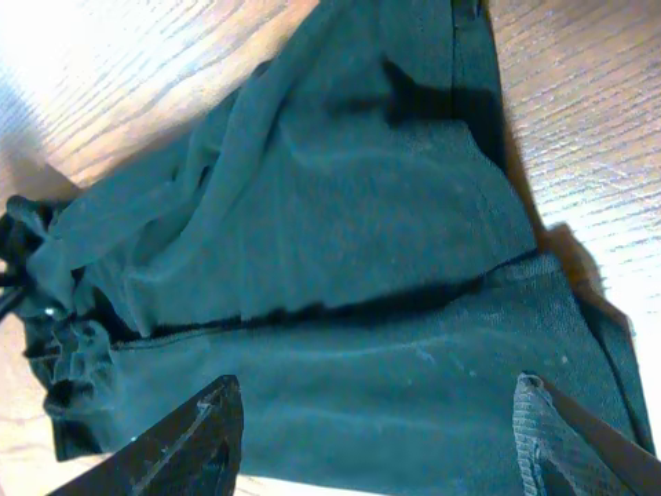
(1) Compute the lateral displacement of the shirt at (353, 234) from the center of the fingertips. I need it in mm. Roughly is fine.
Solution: Probably 12 mm to the left.
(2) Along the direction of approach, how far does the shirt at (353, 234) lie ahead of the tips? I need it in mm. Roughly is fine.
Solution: Something like 135 mm.
